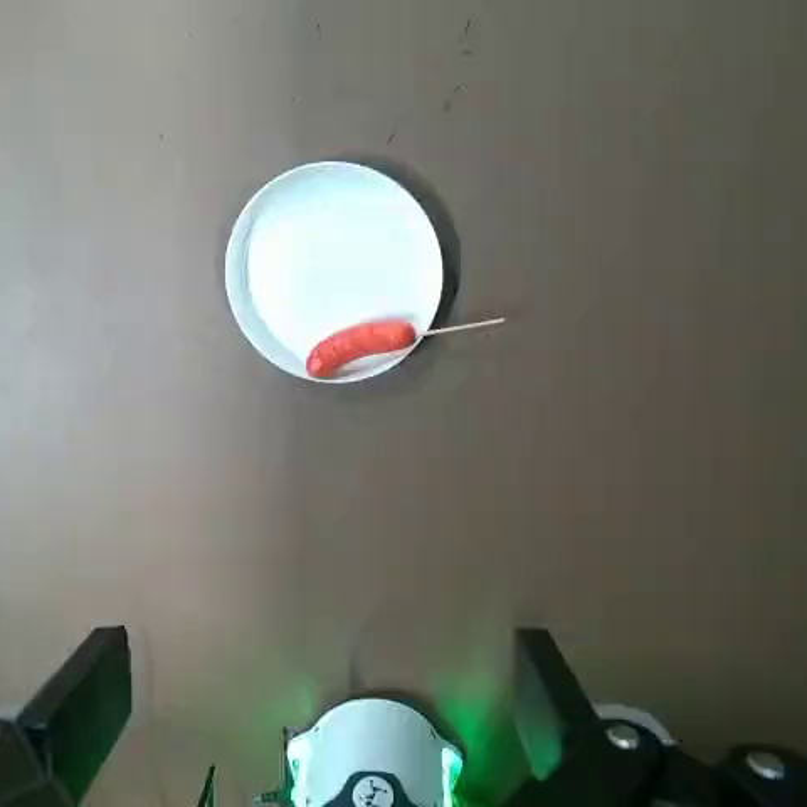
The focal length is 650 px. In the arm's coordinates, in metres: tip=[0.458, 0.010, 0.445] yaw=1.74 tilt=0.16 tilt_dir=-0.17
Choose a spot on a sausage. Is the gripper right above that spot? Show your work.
Sausage: at (360, 347)
Going straight down, the gripper lands at: (378, 343)
Offset right in the picture ≈ -0.015 m
Offset up in the picture ≈ -0.003 m
Picture right, in the arm's axes = (cos(yaw), sin(yaw)) = (cos(1.74), sin(1.74)) = (-0.168, 0.986)
Picture up, in the arm's axes = (-sin(yaw), cos(yaw)) = (-0.986, -0.168)
Move = offset right × picture right + offset up × picture up = -0.015 × (-0.168, 0.986) + (-0.003) × (-0.986, -0.168) = (0.005, -0.014) m
Target = tip + move = (0.458, 0.010) + (0.005, -0.014) = (0.463, -0.004) m
Distance to move = √(0.005² + (-0.014)²) = 0.015 m
Lined up (within 0.02 m)? 0.015 < 0.02, so yes
